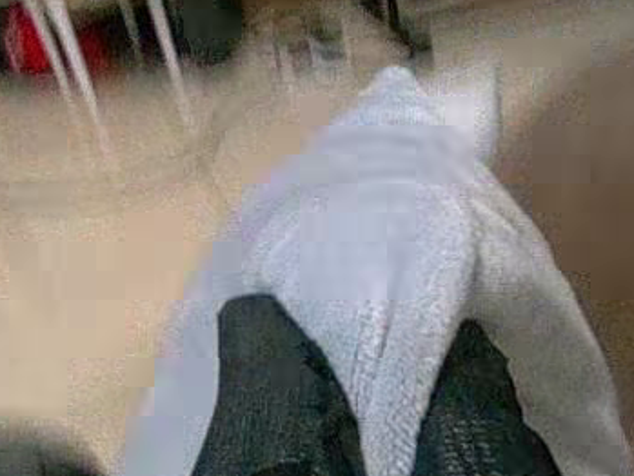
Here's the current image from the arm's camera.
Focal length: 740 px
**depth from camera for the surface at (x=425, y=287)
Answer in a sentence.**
Its depth is about 73 millimeters.

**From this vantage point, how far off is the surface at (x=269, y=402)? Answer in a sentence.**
The camera is 64 millimeters from the surface at (x=269, y=402).

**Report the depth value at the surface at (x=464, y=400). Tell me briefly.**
Close to 65 millimeters.

